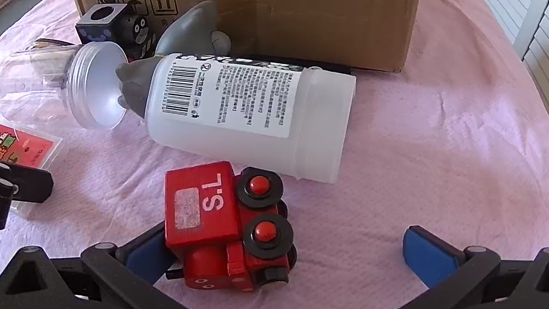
> Judging by the image, how wide do you think the red toy located at x=228, y=230 is, in cm? Return JSON.
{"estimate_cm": 4.5}
> Judging by the image, how wide do you think the white bottle located at x=262, y=115 is, in cm? Return JSON.
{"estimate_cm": 4.0}
> Based on this photo, what's the distance between the white bottle located at x=262, y=115 and the red toy located at x=228, y=230, in cm? Return JSON.
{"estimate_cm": 4.3}
